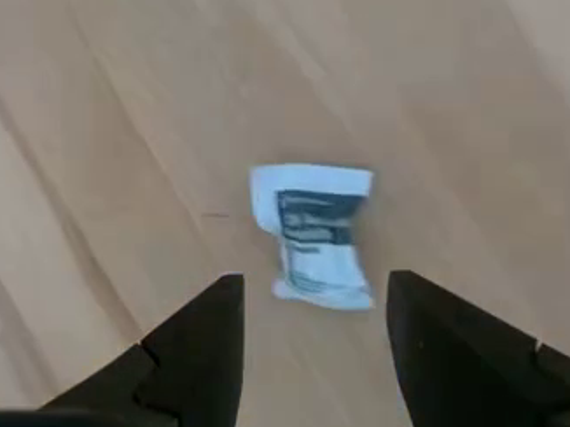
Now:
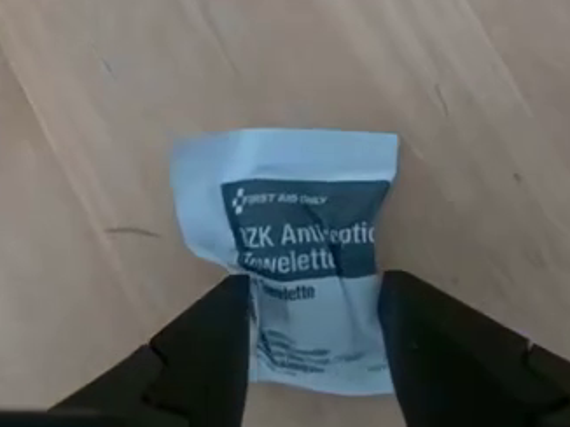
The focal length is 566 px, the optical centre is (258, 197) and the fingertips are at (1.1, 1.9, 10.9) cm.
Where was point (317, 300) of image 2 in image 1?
[321, 255]
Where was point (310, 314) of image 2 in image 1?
[316, 262]
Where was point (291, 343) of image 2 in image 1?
[306, 277]
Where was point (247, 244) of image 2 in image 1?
[286, 223]
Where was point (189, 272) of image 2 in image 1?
[247, 237]
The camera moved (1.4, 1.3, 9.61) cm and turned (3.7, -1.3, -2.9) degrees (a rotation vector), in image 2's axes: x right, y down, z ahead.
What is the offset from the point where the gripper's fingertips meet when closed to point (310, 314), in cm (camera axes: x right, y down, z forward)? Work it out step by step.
Same point in image 1: (316, 262)
Lens distortion: small
Without the rotation = (316, 262) rotated by (-3.7, 1.3, 2.9) degrees = (325, 303)
Disparity in x = 325 − 310 = 15 px
Pixels from centre = 325 − 258 = 67 px
Depth = (focal length × move right − pixels from centre × move ahead) ÷ disparity = (566 × 1.4 − 67 × 9.61) ÷ 15 = (792.4 − 643.87) ÷ 15 = 148.53 ÷ 15 = 9.9 cm
Right of the camera = (x − centre x) × depth ÷ focal length = (310 − 258) × 9.9 ÷ 566 = 0.9 cm
Down from the camera = (y − centre y) × depth ÷ focal length = (314 − 197) × 9.9 ÷ 566 = 2.0 cm
From the fingertips = (right, down, depth) − fingertips = (0.9, 2.0, 9.9) − (1.1, 1.9, 10.9) = (-0.2, 0.1, -1.0) cm
Between the fingers? yes
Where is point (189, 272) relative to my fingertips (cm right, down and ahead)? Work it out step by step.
Same point in image 1: (247, 237)
Lens distortion: small
Without the rotation = (247, 237) rotated by (-3.7, 1.3, 2.9) degrees = (257, 274)
Disparity in x = 257 − 189 = 68 px
Pixels from centre = 257 − 258 = -1 px
Depth = (focal length × move right − pixels from centre × move ahead) ÷ disparity = (566 × 1.4 − (-1) × 9.61) ÷ 68 = (792.4 − (-9.61)) ÷ 68 = 802.01 ÷ 68 = 11.8 cm
Right of the camera = (x − centre x) × depth ÷ focal length = (189 − 258) × 11.8 ÷ 566 = -1.4 cm
Down from the camera = (y − centre y) × depth ÷ focal length = (272 − 197) × 11.8 ÷ 566 = 1.6 cm
From the fingertips = (right, down, depth) − fingertips = (-1.4, 1.6, 11.8) − (1.1, 1.9, 10.9) = (-2.5, -0.3, 0.9) cm
Between the fingers? maybe
